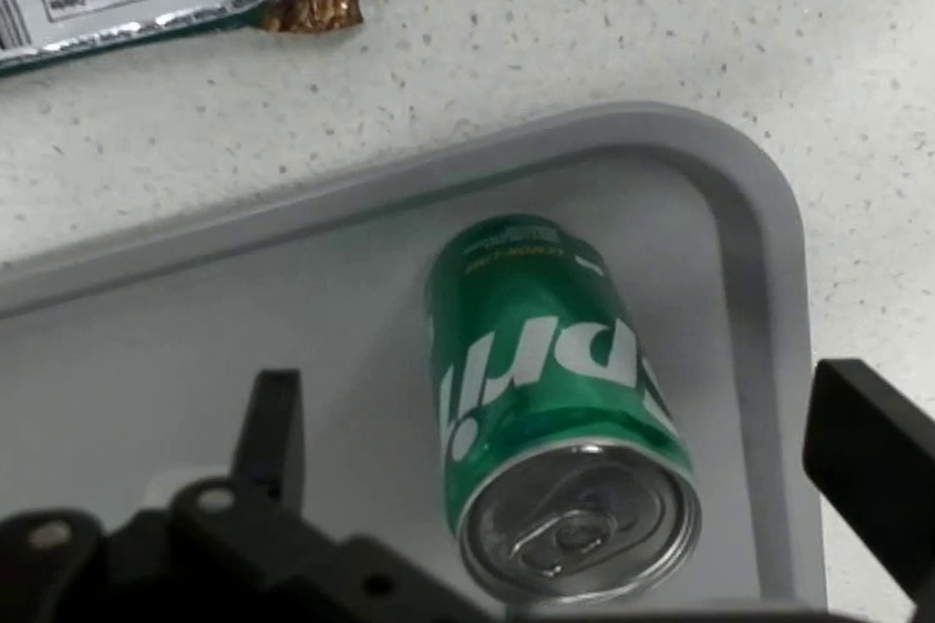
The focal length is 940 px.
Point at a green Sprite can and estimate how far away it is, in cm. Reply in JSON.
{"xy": [545, 411], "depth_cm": 20.3}
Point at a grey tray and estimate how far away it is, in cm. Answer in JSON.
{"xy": [101, 358], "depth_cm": 30.8}
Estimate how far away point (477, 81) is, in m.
0.265
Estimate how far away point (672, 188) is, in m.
0.281
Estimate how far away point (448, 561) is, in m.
0.359
